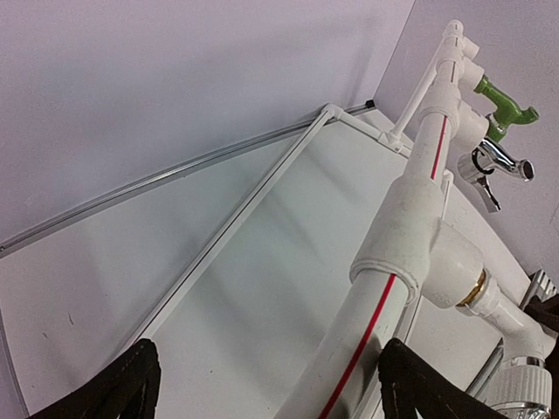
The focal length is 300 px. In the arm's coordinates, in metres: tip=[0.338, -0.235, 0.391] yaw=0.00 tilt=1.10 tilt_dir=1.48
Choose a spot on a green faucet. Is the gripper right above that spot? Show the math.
Green faucet: pixel (509, 113)
Spot straight below the gripper: (230, 386)
Offset right in the picture: about 0.311 m
Offset up in the picture: about 0.250 m
Picture right, in the arm's axes = (cos(yaw), sin(yaw)) = (cos(0.00), sin(0.00)) = (1.000, 0.000)
Picture up, in the arm's axes = (-sin(yaw), cos(yaw)) = (0.000, 1.000)
Move = offset right * picture right + offset up * picture up = 0.311 * (1.000, 0.000) + 0.250 * (0.000, 1.000) = (0.311, 0.250) m
Target = tip + move = (0.338, -0.235) + (0.311, 0.250) = (0.649, 0.015) m
Distance to move = sqrt(0.311^2 + 0.250^2) = 0.399 m
Lined up (within 0.02 m)? 0.399 >= 0.02, so no
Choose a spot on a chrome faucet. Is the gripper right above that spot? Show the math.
Chrome faucet: pixel (487, 157)
Spot straight below the gripper: (230, 386)
Offset right in the picture: about 0.201 m
Offset up in the picture: about 0.151 m
Picture right, in the arm's axes = (cos(yaw), sin(yaw)) = (cos(0.00), sin(0.00)) = (1.000, 0.000)
Picture up, in the arm's axes = (-sin(yaw), cos(yaw)) = (0.000, 1.000)
Move = offset right * picture right + offset up * picture up = 0.201 * (1.000, 0.000) + 0.151 * (0.000, 1.000) = (0.201, 0.151) m
Target = tip + move = (0.338, -0.235) + (0.201, 0.151) = (0.539, -0.084) m
Distance to move = sqrt(0.201^2 + 0.151^2) = 0.251 m
Lined up (within 0.02 m)? 0.251 >= 0.02, so no
